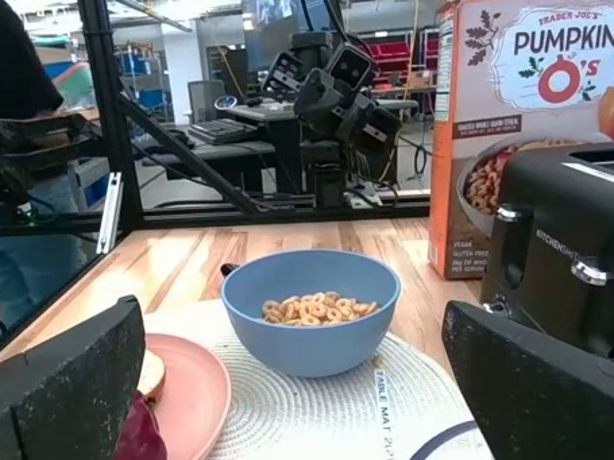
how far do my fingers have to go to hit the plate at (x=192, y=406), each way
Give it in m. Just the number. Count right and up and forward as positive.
-0.057, -0.177, 0.172
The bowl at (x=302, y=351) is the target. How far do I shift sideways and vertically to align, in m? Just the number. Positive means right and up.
0.025, -0.128
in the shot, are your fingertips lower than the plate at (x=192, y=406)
no
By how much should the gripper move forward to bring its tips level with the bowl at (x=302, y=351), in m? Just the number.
0.174
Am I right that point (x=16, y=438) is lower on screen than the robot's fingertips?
yes
